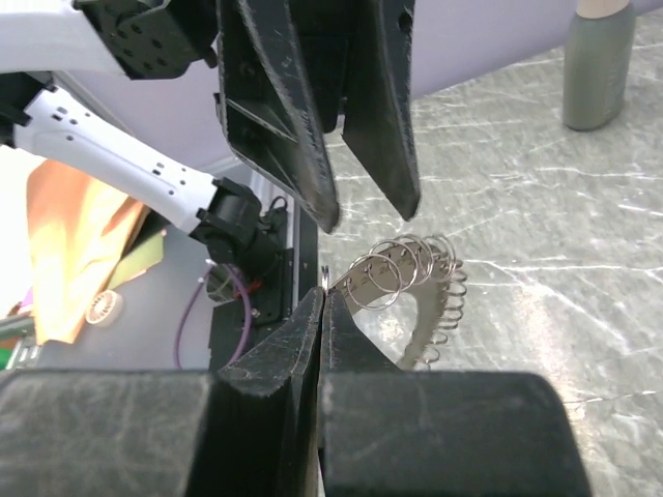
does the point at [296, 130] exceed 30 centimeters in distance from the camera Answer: No.
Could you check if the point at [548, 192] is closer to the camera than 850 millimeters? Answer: Yes.
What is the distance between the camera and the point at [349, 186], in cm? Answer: 63.1 centimeters.
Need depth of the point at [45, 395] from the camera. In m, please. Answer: 0.033 meters.
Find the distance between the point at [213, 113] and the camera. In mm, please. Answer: 735 millimeters.
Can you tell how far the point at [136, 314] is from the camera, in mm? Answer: 663 millimeters.
